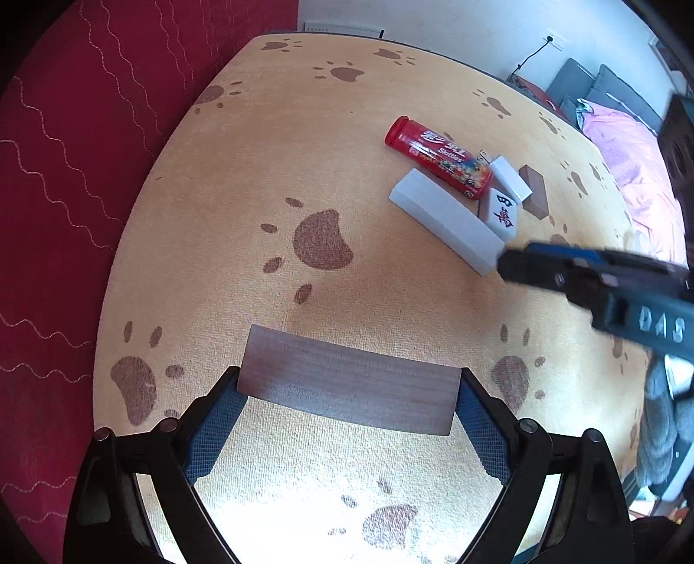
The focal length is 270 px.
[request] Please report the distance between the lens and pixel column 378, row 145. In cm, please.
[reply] 20.0
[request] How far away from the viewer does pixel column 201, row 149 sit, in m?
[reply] 0.178
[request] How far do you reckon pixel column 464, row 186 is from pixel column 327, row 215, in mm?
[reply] 111
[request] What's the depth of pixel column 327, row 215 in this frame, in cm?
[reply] 17.4
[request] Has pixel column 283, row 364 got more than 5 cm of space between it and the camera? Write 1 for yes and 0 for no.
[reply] 1
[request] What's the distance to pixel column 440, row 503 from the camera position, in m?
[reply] 0.131
